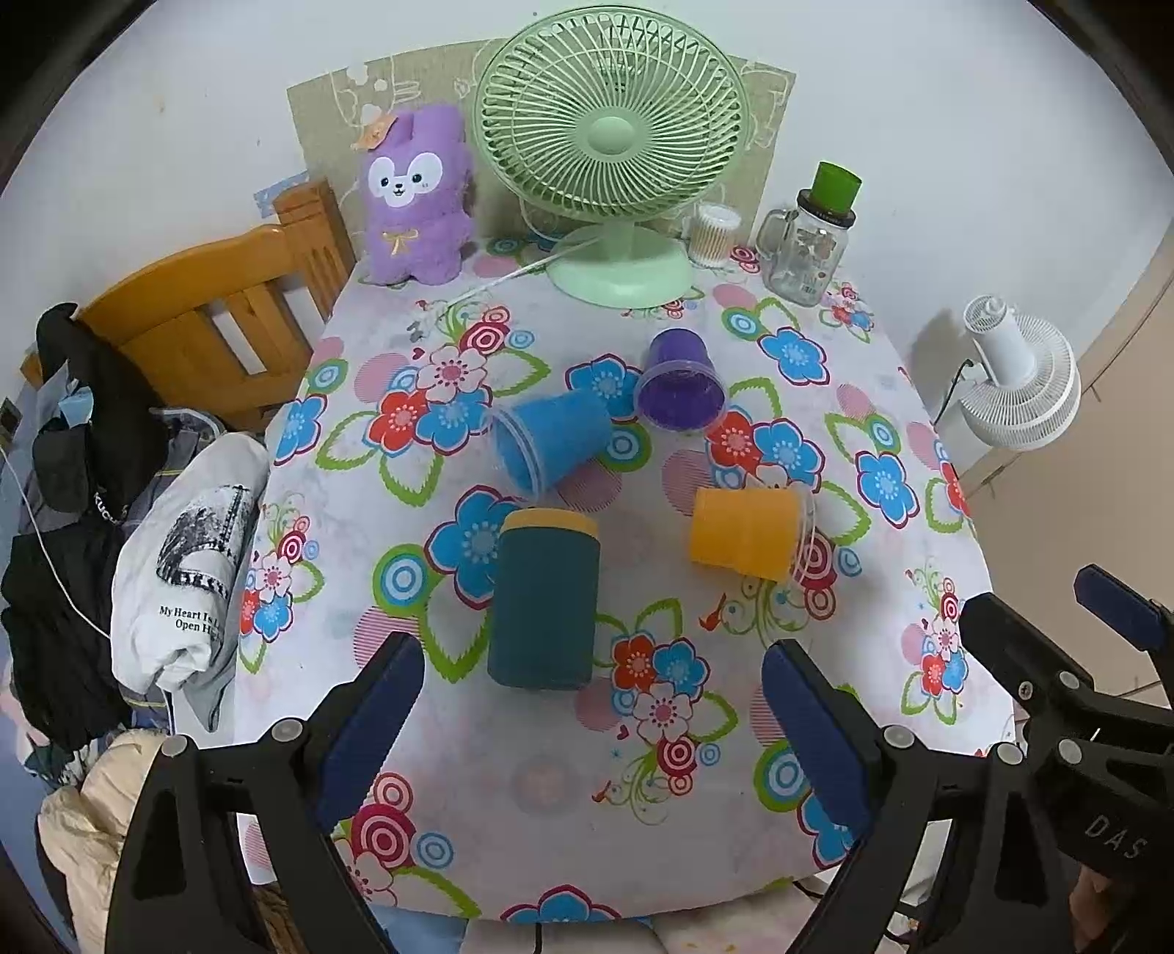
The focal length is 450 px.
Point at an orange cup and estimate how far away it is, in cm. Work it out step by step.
Position in the image: (745, 533)
Edge pixels: (751, 487), (751, 577)
Size in the image = 577 − 487 = 90 px
True size ≈ 6.2 cm
Distance = focal length × true size / size in the image = 450 × 6.2 / 90 = 31.0 cm
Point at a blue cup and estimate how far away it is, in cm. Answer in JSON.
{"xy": [551, 441], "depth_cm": 31.0}
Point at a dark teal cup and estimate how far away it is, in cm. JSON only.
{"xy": [544, 602], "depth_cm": 26.6}
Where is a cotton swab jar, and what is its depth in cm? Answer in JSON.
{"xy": [716, 235], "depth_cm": 47.2}
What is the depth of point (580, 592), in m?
0.278
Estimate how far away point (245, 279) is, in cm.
44.8
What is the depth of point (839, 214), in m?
0.373
